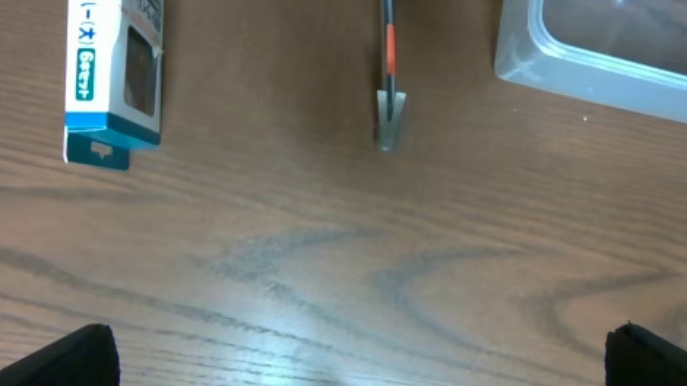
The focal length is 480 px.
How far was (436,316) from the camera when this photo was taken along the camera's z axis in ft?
1.06

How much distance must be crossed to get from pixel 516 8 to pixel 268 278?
0.23 meters

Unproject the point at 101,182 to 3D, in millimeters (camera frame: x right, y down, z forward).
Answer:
(-158, -8, 324)

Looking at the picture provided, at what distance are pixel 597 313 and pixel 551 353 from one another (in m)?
0.04

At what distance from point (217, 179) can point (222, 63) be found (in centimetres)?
7.9

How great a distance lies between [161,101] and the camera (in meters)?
0.32

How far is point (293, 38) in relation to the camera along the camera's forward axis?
329mm

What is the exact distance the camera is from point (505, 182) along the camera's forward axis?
12.89 inches

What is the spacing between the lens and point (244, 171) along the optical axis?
325 mm

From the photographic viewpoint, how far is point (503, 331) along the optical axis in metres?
0.32

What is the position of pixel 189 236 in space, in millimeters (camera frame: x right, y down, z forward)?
(-101, 28, 324)

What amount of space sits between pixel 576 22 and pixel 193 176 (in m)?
0.29

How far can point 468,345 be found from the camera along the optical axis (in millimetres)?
324

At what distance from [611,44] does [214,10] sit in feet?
0.94

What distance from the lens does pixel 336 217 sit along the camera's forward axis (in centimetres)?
32.5

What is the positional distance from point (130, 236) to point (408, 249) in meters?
0.18

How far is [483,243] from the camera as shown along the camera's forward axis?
12.83 inches

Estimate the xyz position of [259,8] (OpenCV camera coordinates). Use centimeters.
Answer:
(-5.7, -12.8, 32.9)
